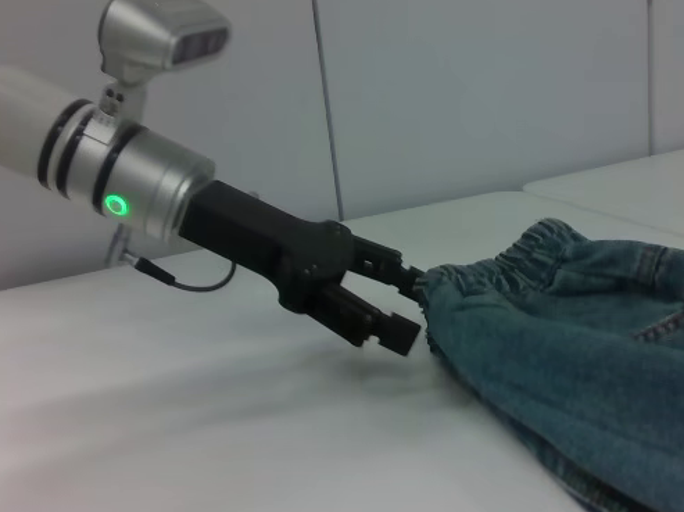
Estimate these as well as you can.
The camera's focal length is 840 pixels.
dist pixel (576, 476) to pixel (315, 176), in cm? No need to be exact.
54cm
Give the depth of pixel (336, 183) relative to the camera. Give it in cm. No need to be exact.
87cm
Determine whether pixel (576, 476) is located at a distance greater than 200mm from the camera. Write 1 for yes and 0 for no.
1
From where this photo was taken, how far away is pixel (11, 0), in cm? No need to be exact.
73cm
